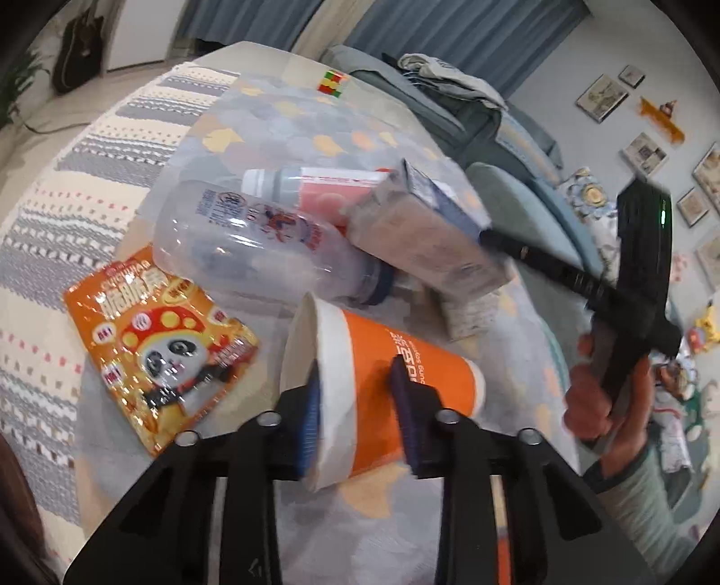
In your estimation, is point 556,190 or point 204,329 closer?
point 204,329

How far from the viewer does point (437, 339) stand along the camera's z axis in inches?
9.43

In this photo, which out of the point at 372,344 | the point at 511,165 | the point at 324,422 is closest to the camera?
the point at 324,422

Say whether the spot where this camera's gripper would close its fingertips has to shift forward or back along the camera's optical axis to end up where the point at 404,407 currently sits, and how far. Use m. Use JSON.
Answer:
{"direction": "back", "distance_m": 0.045}

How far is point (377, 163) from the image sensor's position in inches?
14.96

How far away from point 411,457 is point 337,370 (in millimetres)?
44

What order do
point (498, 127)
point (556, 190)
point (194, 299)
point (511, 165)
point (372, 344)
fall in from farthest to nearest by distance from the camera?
point (556, 190)
point (511, 165)
point (498, 127)
point (194, 299)
point (372, 344)

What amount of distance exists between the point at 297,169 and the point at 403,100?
3.793ft

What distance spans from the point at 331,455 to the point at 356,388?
0.091 ft

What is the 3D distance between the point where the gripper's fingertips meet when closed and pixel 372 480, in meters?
0.078

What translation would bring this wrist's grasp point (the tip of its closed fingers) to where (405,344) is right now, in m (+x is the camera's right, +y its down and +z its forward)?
(0.023, -0.012, 0.003)

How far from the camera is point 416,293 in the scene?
258 millimetres

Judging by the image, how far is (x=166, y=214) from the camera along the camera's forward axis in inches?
4.58

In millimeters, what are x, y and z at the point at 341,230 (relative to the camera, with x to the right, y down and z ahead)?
(-13, -49, 197)

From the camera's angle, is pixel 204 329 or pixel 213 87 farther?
pixel 213 87

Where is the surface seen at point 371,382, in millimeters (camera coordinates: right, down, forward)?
(5, 34, 108)

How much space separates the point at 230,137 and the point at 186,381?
0.261 m

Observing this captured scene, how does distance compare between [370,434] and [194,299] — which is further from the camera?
[194,299]

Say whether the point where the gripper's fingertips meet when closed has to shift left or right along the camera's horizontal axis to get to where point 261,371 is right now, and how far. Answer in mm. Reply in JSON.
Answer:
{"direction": "left", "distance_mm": 56}

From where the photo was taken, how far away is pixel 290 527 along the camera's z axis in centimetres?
10.5

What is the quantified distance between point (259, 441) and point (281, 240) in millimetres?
108

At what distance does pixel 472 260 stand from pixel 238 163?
8.97 inches

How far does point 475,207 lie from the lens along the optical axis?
0.517 meters

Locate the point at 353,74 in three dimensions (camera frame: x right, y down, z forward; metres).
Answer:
(-0.026, -0.918, 0.866)

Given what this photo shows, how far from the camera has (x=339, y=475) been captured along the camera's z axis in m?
0.095

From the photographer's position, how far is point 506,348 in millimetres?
296

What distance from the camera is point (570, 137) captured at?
136.6cm
